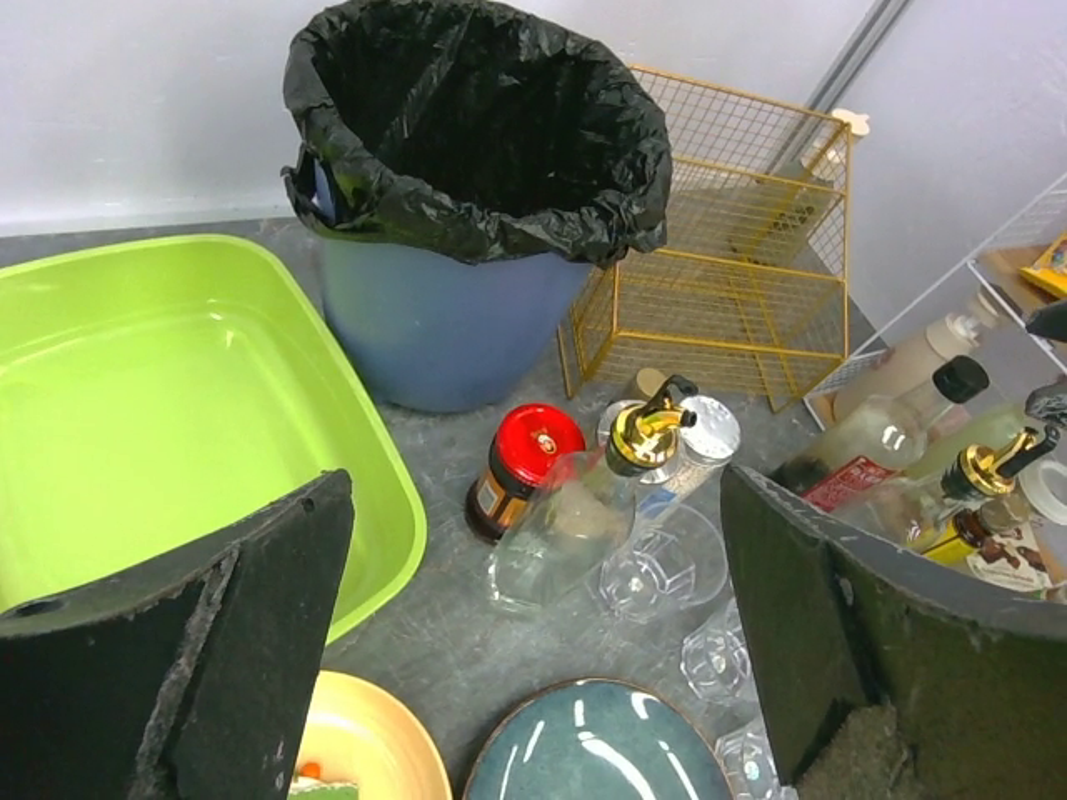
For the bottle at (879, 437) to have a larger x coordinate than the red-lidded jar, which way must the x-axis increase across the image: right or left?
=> Right
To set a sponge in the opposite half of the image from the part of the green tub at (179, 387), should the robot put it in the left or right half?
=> Right
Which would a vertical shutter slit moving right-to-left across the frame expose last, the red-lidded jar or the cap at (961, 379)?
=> The red-lidded jar
